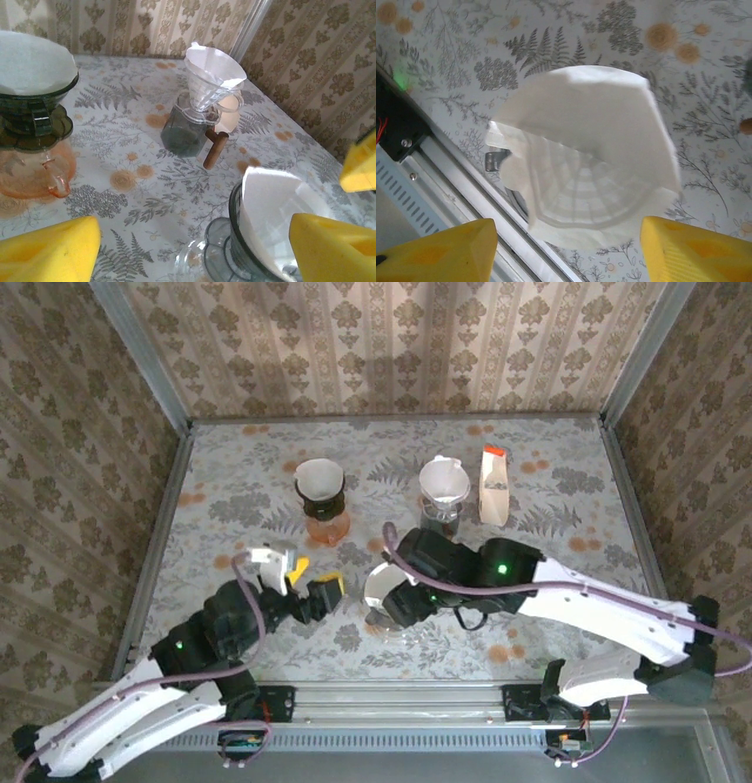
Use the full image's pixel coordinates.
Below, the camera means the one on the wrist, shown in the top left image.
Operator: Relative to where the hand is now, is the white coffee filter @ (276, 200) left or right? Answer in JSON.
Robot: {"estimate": "right"}
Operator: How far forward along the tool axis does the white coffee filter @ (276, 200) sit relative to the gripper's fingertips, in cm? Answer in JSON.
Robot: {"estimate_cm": 11.6}
